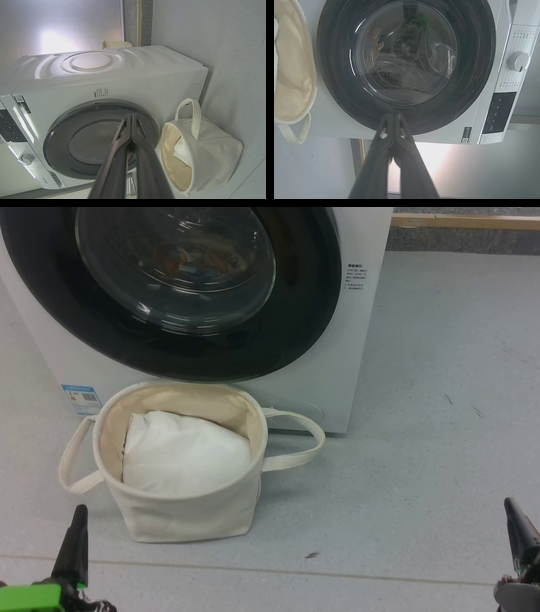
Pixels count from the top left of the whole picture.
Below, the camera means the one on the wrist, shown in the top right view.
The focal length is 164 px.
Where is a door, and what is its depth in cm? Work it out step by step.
Position in the image: (477, 51)
Endpoints: (317, 59), (493, 59)
Span in pixels = 493 - 317 = 176 px
Real span: about 48.3 cm
Depth = focal length * real span / span in pixels = 164 * 48.3 / 176 = 45.0 cm
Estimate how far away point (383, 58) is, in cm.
51.5
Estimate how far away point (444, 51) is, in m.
0.48
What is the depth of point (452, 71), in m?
0.48
